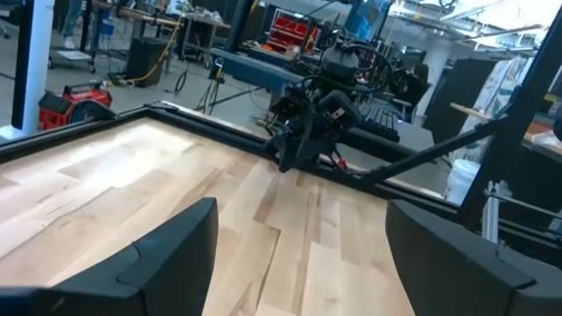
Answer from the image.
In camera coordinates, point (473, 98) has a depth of 415.7 cm.
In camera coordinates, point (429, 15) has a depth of 437.5 cm.
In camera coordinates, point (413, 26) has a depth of 444.3 cm.
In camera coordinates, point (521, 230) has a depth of 80.1 cm.
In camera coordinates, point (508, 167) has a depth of 71.0 cm.
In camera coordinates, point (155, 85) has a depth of 440.2 cm.
